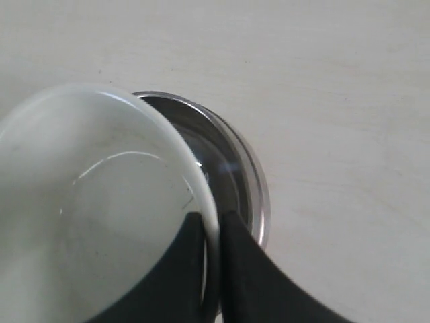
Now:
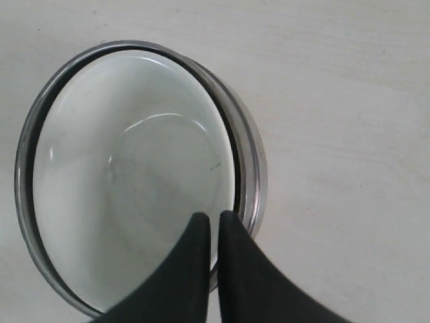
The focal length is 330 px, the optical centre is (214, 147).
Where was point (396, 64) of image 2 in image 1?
[356, 109]
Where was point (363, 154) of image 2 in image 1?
[335, 186]
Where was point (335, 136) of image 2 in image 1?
[311, 172]
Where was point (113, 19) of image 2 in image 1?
[116, 76]
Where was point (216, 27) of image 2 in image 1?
[205, 82]
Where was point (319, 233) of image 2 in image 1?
[303, 258]
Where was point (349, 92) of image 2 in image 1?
[319, 133]
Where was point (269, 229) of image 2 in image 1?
hidden
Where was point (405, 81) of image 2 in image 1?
[365, 123]
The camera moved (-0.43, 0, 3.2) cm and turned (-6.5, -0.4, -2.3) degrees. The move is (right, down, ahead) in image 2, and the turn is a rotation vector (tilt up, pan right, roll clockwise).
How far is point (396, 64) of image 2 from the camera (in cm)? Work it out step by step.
In image 1: (356, 109)
Lens distortion: small
With the camera's turn undone = (356, 109) rotated by (6.5, 0.4, 2.3) degrees = (364, 76)
Shift in x = 364 - 396 = -32 px
Pixels from centre = 364 - 214 = 150 px
Depth = (focal length * move right - pixels from centre * move ahead) / shift = (330 * (-0.43) - 150 * 3.2) / (-32) = (-141.9 - 480) / (-32) = -621.9 / (-32) = 19.4 cm
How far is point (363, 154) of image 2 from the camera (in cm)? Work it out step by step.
In image 1: (335, 186)
Lens distortion: small
With the camera's turn undone = (335, 186) rotated by (6.5, 0.4, 2.3) degrees = (336, 153)
Shift in x = 336 - 363 = -27 px
Pixels from centre = 336 - 214 = 122 px
Depth = (focal length * move right - pixels from centre * move ahead) / shift = (330 * (-0.43) - 122 * 3.2) / (-27) = (-141.9 - 390.4) / (-27) = -532.3 / (-27) = 19.7 cm
